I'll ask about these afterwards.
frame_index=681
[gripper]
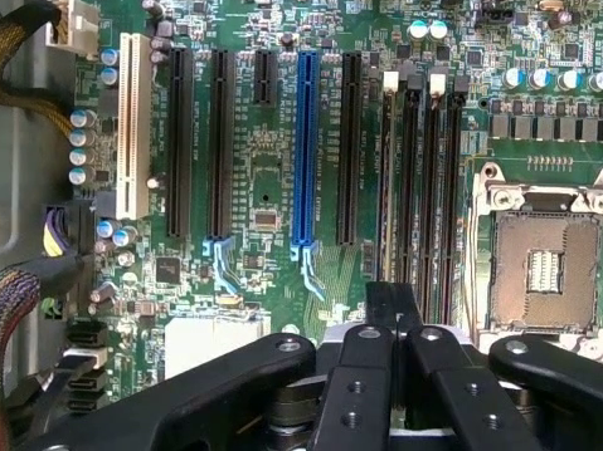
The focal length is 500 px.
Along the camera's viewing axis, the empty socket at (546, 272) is 9 in out.
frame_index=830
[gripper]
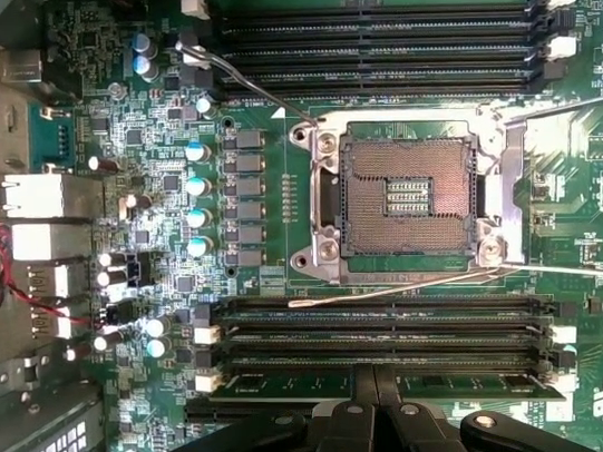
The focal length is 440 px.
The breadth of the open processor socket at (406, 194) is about 2 in.
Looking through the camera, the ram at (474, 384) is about 7 in away.
